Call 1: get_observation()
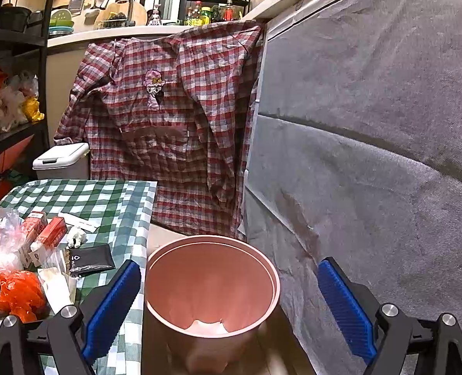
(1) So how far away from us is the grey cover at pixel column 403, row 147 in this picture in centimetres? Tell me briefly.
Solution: Around 17.9 centimeters.
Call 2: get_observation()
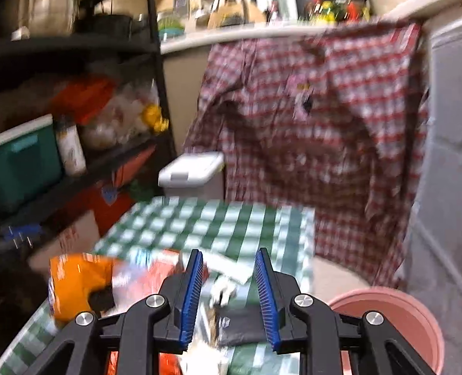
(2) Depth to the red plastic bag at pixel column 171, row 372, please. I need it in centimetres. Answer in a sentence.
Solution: The red plastic bag at pixel column 171, row 372 sits about 19.0 centimeters away.
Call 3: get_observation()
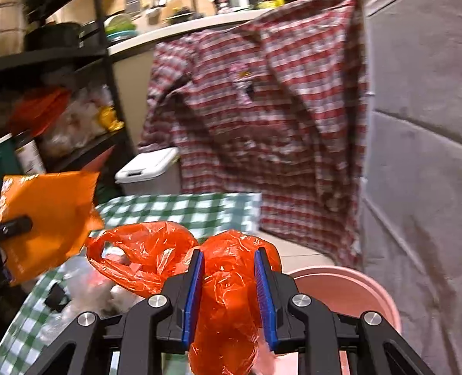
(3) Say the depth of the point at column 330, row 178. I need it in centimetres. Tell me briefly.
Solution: Close to 57.2 centimeters.
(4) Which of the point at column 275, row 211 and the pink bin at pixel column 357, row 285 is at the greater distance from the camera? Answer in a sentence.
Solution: The point at column 275, row 211 is further.
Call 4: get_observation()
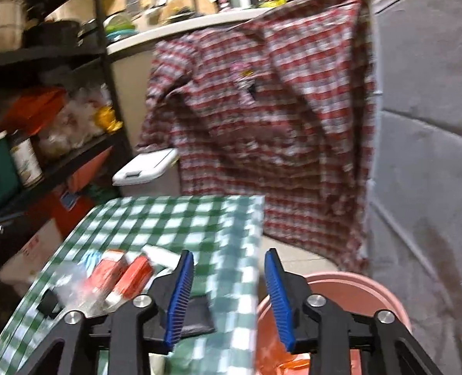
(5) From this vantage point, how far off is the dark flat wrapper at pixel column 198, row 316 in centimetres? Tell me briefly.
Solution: Estimated at 29.1 centimeters.
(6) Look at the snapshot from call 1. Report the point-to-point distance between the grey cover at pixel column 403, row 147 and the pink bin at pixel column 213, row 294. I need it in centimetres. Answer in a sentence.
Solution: That's roughly 51.7 centimeters.
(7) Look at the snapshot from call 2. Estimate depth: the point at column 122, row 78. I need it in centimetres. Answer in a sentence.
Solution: That's 88.9 centimeters.
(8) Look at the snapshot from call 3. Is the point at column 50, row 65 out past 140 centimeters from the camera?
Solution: No
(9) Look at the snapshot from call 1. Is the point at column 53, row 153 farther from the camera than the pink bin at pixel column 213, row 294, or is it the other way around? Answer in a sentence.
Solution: My answer is the point at column 53, row 153.
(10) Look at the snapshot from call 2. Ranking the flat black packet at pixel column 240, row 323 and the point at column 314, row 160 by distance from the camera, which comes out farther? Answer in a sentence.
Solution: My answer is the point at column 314, row 160.
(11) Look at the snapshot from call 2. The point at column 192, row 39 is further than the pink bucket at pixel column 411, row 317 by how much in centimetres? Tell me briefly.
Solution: 49.9 centimeters behind.
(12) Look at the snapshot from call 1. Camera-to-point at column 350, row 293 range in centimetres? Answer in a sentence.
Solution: It's about 8.0 centimeters away.
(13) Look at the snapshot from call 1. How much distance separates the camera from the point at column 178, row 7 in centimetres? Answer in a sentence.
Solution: That's 125.0 centimeters.
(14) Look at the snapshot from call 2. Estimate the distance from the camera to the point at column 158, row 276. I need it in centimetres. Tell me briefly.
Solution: Estimated at 33.8 centimeters.
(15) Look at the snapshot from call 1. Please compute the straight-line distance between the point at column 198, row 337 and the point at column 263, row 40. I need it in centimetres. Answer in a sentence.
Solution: It comes to 67.6 centimeters.
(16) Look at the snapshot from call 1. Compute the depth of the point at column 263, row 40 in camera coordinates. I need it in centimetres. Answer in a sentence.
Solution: I'd say 54.8 centimeters.
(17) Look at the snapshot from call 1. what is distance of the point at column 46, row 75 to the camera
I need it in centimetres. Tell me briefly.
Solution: 71.4 centimeters or so.
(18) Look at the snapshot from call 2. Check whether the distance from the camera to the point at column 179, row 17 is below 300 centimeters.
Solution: Yes
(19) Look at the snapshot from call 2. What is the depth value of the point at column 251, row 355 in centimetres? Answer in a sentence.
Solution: The camera is 24.6 centimeters from the point at column 251, row 355.
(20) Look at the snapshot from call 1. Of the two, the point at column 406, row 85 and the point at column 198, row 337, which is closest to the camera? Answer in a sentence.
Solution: The point at column 406, row 85 is closer to the camera.
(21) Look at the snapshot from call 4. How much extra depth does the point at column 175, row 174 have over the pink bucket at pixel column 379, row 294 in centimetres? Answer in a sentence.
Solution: The point at column 175, row 174 is 59.3 centimeters farther back.
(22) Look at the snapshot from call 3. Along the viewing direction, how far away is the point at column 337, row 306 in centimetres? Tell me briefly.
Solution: 39.3 centimeters.
